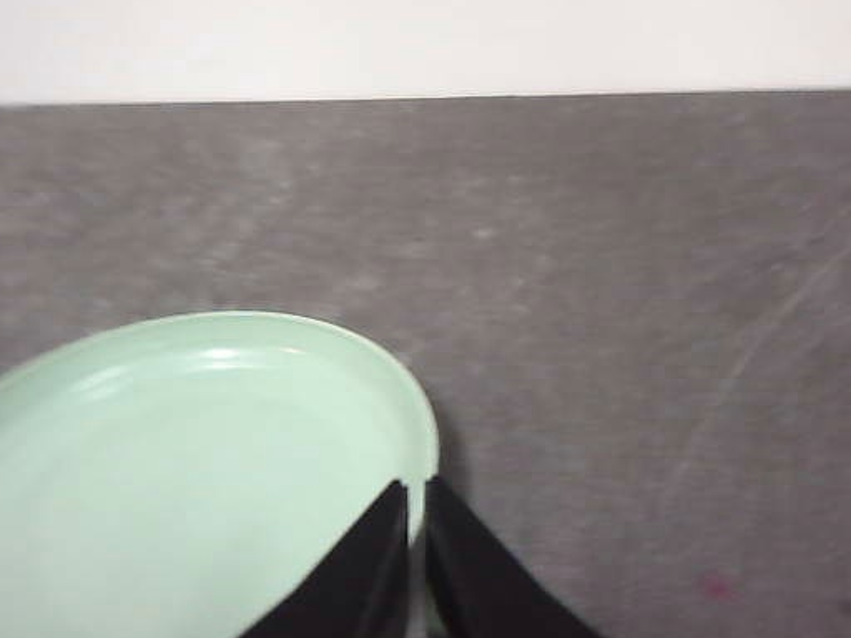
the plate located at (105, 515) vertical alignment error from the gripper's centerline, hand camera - Down: 9.8 centimetres.
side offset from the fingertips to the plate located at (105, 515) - Left: 11.6 centimetres.
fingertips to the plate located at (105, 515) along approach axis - 13.4 centimetres.
